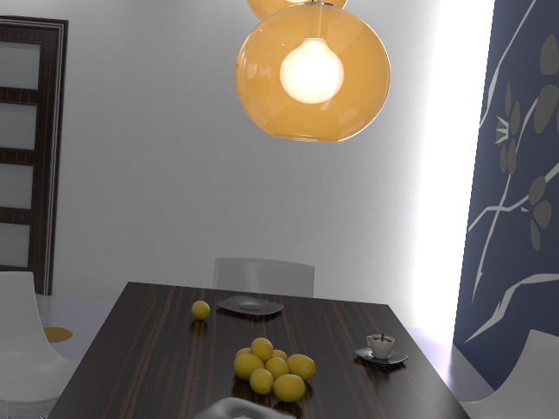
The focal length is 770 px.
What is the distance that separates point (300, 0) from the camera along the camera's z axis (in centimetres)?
239

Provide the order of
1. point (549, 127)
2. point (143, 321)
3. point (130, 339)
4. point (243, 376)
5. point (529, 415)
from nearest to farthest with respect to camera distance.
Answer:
point (243, 376)
point (130, 339)
point (143, 321)
point (529, 415)
point (549, 127)

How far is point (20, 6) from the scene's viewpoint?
5408mm

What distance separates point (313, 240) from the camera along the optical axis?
5775 millimetres

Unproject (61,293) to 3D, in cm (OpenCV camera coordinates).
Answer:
(-165, 64, 573)

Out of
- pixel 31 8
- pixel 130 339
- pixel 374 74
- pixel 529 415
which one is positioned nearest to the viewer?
pixel 374 74

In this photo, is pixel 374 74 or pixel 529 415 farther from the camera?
pixel 529 415

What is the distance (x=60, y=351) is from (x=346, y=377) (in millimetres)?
2674

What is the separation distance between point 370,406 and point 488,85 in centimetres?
358

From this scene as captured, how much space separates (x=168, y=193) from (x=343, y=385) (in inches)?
140

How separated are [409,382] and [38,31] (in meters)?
4.15

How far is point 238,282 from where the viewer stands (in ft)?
12.7

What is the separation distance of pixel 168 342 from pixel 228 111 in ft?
10.7

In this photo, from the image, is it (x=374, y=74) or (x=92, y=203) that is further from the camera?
(x=92, y=203)

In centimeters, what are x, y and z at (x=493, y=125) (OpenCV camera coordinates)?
(140, -55, 511)

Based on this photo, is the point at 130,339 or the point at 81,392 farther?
the point at 130,339

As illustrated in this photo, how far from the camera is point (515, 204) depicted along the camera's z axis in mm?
4634

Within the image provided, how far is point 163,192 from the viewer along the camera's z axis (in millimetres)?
5660

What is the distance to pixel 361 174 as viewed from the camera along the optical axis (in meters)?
5.72

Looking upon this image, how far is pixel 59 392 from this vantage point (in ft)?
9.16

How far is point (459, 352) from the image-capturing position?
543cm

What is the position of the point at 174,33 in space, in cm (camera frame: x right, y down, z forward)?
(-76, -128, 550)

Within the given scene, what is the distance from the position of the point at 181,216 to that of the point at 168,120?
0.72 m
